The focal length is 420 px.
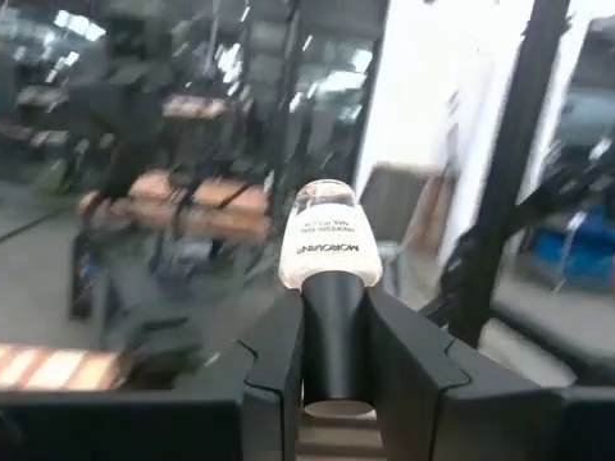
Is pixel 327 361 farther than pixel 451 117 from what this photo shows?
No

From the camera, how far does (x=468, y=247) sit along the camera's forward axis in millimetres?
490

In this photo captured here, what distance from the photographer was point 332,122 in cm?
450.0

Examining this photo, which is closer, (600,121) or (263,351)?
(263,351)

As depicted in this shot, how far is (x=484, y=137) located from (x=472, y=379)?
15.435ft

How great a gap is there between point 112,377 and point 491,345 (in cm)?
261.9

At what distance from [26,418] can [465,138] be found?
196.74 inches

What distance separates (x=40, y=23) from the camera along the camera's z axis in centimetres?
387.0

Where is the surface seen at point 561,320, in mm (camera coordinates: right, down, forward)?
(2055, 730, 3369)

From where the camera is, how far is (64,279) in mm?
2810

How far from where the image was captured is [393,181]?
2.444 meters

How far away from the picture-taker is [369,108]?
4502 mm

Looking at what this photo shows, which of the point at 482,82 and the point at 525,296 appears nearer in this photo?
the point at 525,296

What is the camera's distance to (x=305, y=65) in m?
4.370

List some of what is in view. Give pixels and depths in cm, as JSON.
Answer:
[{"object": "white-bodied nail polish bottle", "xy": [331, 243], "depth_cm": 11.5}]

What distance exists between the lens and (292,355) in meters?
0.069

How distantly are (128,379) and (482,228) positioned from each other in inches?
17.58

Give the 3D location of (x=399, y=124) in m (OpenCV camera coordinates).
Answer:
(0.999, -1.155, 4.565)
